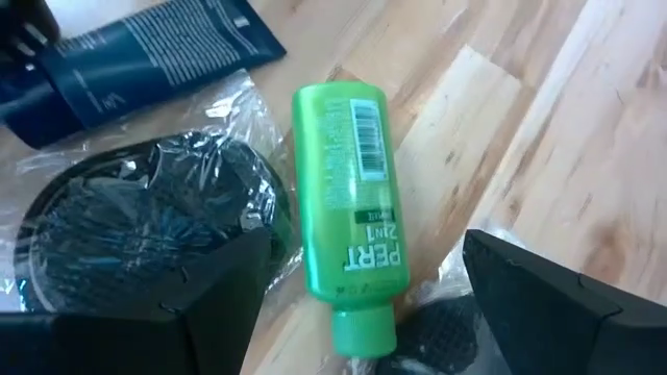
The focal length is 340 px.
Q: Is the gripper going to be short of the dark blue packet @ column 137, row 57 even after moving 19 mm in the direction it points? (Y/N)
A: Y
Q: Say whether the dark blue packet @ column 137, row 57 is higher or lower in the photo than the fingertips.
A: higher
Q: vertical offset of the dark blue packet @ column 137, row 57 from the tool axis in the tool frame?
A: up by 59 mm
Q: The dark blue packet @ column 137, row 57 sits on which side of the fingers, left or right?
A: left
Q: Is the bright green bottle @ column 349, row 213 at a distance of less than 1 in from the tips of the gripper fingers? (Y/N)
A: Y
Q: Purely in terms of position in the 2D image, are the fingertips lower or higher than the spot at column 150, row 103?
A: lower
